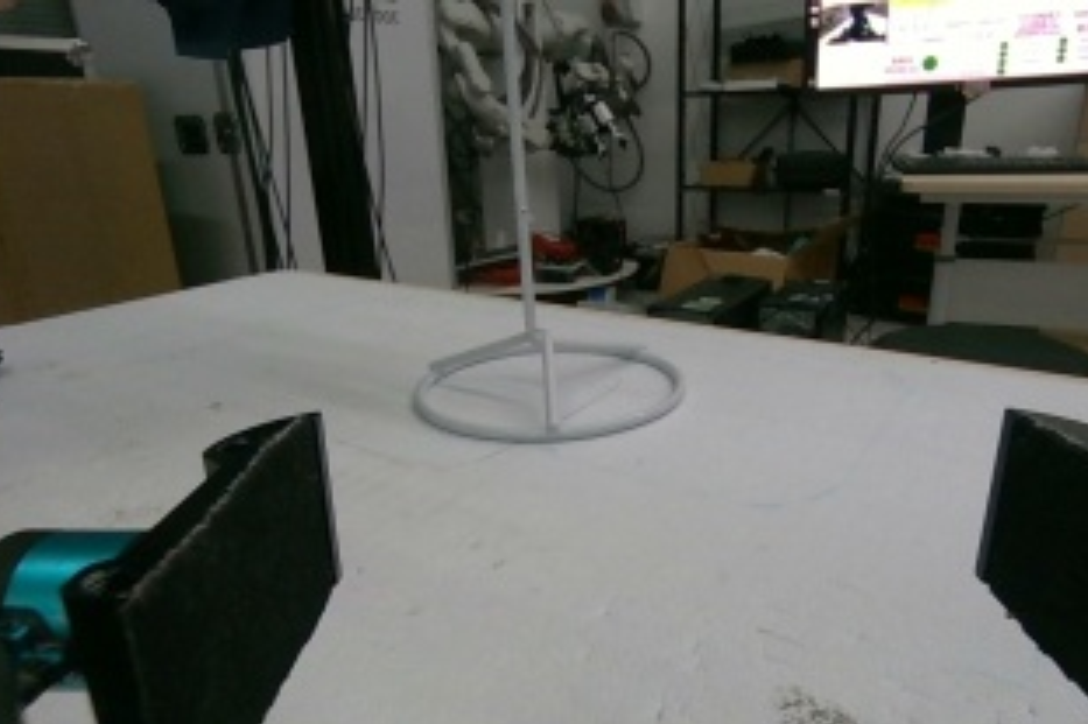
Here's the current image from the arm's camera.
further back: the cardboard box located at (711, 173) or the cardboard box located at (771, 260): cardboard box located at (711, 173)
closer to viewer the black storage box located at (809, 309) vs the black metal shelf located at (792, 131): black storage box
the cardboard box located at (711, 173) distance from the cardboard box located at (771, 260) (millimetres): 879
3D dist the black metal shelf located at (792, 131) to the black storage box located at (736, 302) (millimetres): 1821
